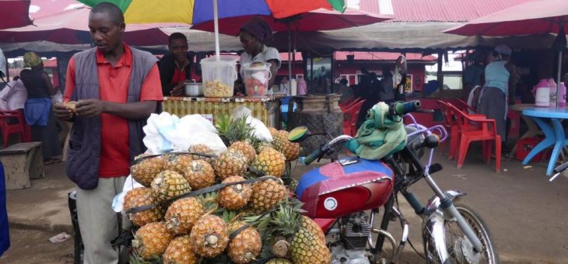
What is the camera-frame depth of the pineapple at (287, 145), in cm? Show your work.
Opposite edges: (272, 128), (297, 158)
Physical span across the line of sight ≈ 24.6 cm
Span in pixels = sqrt((297 - 272)^2 + (158 - 128)^2) = 39 px
Focal length ≈ 410 px
Depth = focal length * physical span / span in pixels = 410 * 24.6 / 39 = 258.6 cm
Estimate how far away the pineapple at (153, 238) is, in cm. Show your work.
Opposite edges: (134, 238), (173, 238)
Physical span across the line of sight ≈ 16.3 cm
Span in pixels = 173 - 134 = 39 px
Depth = focal length * physical span / span in pixels = 410 * 16.3 / 39 = 171.4 cm
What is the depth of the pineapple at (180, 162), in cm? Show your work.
Opposite edges: (167, 159), (192, 159)
Physical span across the line of sight ≈ 12.3 cm
Span in pixels = 192 - 167 = 25 px
Depth = focal length * physical span / span in pixels = 410 * 12.3 / 25 = 201.7 cm
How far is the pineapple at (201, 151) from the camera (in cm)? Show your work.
Opposite edges: (188, 149), (214, 154)
Physical span across the line of sight ≈ 13.3 cm
Span in pixels = sqrt((214 - 188)^2 + (154 - 149)^2) = 26 px
Depth = focal length * physical span / span in pixels = 410 * 13.3 / 26 = 209.7 cm
